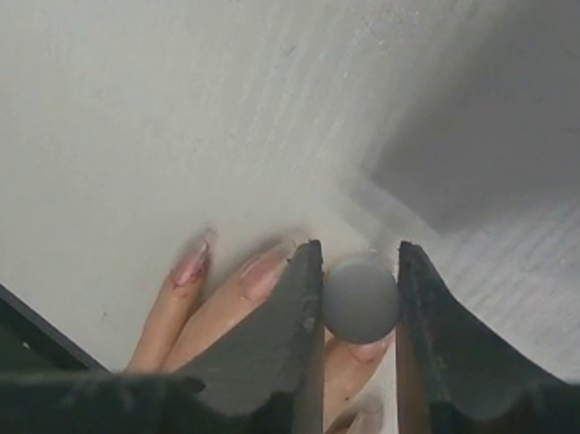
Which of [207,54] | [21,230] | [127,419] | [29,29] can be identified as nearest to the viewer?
[127,419]

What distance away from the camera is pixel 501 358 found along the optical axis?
0.081 meters

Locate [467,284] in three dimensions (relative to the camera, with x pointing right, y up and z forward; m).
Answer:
(0.043, -0.016, 0.155)

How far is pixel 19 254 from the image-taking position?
0.935ft

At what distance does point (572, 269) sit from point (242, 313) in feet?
0.309

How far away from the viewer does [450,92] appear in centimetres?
12.7

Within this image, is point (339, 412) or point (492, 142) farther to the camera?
point (339, 412)

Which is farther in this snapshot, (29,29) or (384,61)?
(29,29)

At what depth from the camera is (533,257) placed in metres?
0.139

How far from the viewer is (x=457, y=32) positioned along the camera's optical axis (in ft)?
0.390

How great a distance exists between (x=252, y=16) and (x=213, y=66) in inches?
0.80

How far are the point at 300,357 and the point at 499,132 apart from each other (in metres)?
0.066

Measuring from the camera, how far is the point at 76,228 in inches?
9.64

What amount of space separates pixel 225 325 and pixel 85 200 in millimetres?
69

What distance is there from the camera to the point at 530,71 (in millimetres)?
115

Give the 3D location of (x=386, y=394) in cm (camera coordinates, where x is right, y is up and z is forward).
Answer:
(3.0, -5.4, 20.2)

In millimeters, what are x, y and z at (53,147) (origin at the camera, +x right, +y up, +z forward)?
(-75, 23, 222)

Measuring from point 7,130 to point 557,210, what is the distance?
18.2 centimetres

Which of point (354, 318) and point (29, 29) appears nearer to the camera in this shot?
point (354, 318)

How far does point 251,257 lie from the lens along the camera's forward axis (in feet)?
0.648

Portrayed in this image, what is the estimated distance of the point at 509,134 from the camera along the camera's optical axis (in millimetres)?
125

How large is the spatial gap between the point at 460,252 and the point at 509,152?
3.2 centimetres

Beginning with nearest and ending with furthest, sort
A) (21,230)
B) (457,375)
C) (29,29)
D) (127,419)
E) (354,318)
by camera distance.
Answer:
1. (127,419)
2. (457,375)
3. (354,318)
4. (29,29)
5. (21,230)
